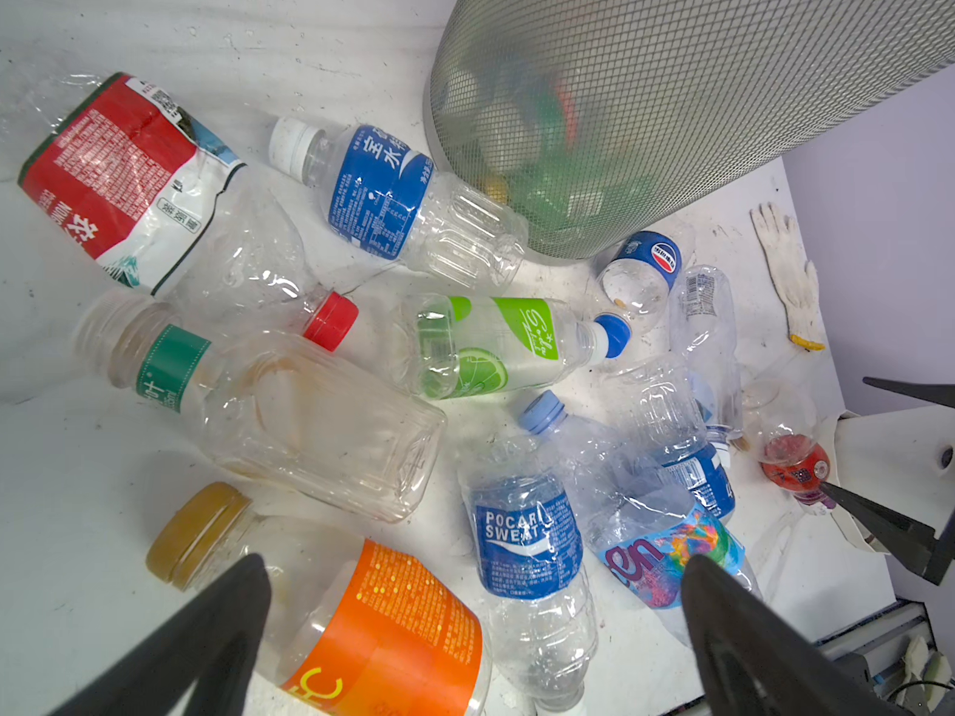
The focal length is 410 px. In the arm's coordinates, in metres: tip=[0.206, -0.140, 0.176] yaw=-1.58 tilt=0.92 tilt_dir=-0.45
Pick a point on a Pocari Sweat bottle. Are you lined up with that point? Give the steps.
Pocari Sweat bottle: at (544, 638)
Where the gripper would land if lowered straight down: (346, 541)
Error right in the image ~ 0.110 m
Error up in the image ~ -0.051 m
Image right, in the arm's axes = (cos(yaw), sin(yaw)) = (cos(-1.58), sin(-1.58)) = (-0.009, -1.000)
Image up, in the arm's axes = (-sin(yaw), cos(yaw)) = (1.000, -0.009)
Move = error right * image right + error up * image up = 0.110 * (-0.009, -1.000) + (-0.051) * (1.000, -0.009) = (-0.052, -0.110) m
Goal = tip + move = (0.206, -0.140) + (-0.052, -0.110) = (0.154, -0.250) m
Distance to move = sqrt((-0.052)**2 + (-0.110)**2) = 0.122 m
Lined up (within 0.02 m)? 0.122 >= 0.02, so no
